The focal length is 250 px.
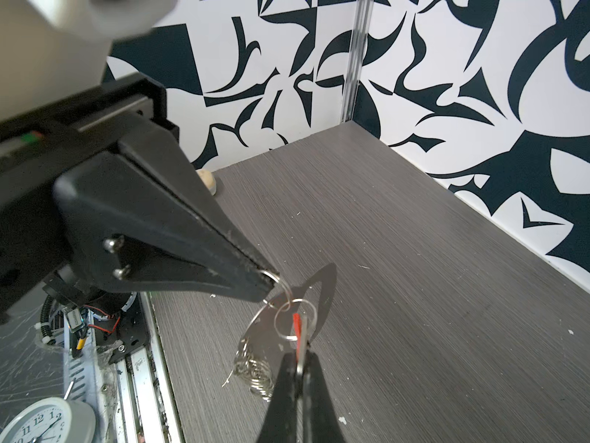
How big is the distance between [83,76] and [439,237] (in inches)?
24.00

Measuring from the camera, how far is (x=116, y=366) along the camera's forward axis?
38.4cm

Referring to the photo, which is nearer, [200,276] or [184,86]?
[200,276]

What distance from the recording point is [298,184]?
0.65 meters

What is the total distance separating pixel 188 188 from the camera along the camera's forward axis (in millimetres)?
102

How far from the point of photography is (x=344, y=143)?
77.4 cm

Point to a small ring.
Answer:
[273,277]

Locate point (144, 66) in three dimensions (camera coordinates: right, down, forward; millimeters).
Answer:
(-314, -305, 528)

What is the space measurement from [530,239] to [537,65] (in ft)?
1.08

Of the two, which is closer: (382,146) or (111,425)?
(111,425)

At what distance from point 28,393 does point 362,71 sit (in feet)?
3.27

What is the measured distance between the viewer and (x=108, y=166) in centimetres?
8.6

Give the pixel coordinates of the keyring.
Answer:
(314, 318)

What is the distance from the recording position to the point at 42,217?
0.08 metres

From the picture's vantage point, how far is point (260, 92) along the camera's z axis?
2.272 feet

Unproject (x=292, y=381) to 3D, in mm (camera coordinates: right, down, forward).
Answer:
(-1, 46, 76)

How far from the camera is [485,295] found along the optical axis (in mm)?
456

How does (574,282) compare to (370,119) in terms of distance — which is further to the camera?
(370,119)

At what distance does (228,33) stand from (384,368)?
70.6 centimetres
